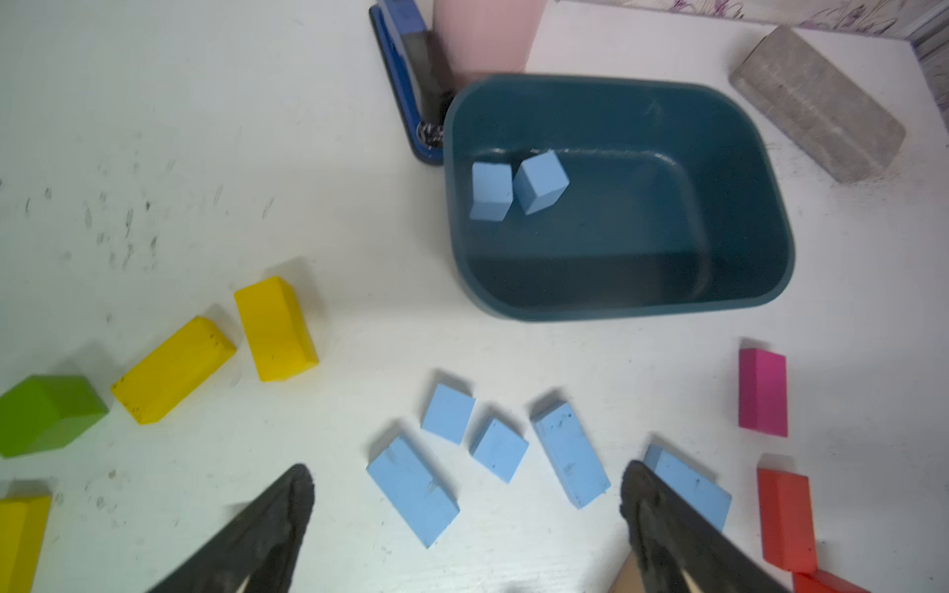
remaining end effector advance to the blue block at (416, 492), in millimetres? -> 73 mm
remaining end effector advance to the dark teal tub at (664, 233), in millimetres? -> 222 mm
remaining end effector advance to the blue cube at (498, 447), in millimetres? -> 94 mm
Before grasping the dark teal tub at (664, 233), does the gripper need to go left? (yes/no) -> No
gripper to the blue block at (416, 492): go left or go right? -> Left
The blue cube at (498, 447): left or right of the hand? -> Right
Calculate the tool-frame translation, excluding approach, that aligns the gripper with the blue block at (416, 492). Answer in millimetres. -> Left by 33 mm, down by 114 mm
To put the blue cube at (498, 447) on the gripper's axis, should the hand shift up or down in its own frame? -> Down
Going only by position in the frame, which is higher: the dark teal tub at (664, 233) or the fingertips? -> The dark teal tub at (664, 233)
